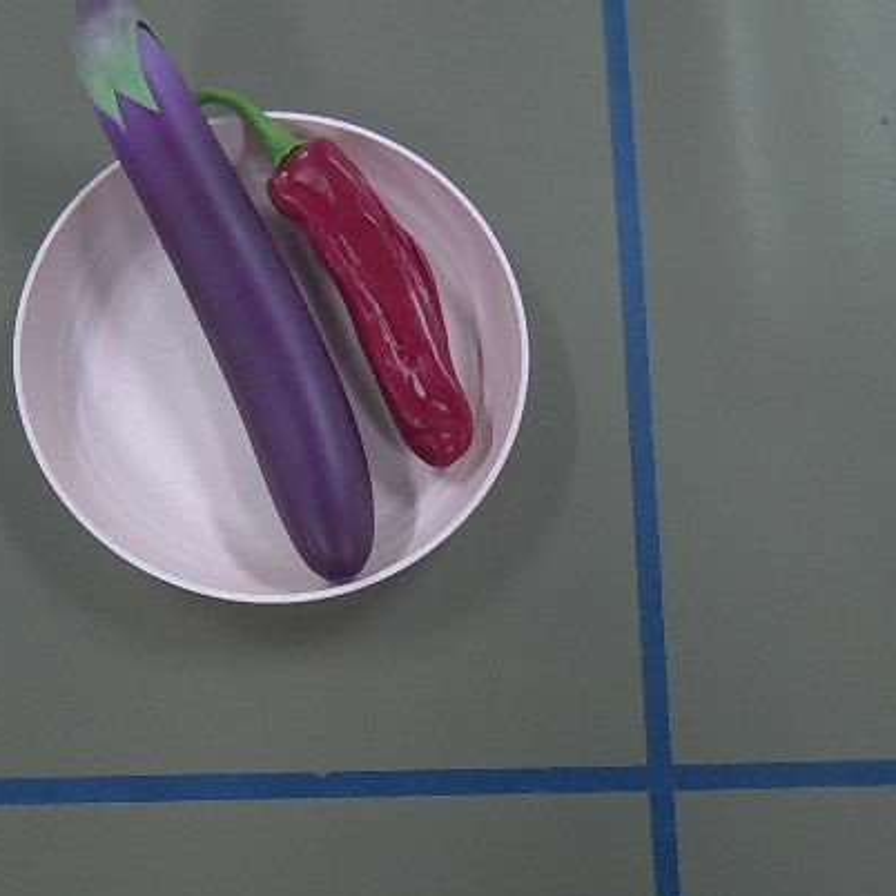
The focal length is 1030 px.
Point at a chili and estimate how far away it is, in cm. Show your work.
Location: (380, 302)
Opposite edges: (279, 120), (471, 442)
Span in pixels = √((471 - 279)² + (442 - 120)²) = 375 px
Real span ≈ 14.9 cm
Depth = focal length × real span / span in pixels = 1030 × 14.9 / 375 = 40.9 cm
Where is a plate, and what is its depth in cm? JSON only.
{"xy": [145, 446], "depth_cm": 41.6}
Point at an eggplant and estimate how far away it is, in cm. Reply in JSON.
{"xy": [257, 335], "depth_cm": 38.6}
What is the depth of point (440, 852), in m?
0.402
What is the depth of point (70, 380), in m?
0.413
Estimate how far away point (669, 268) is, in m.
0.444
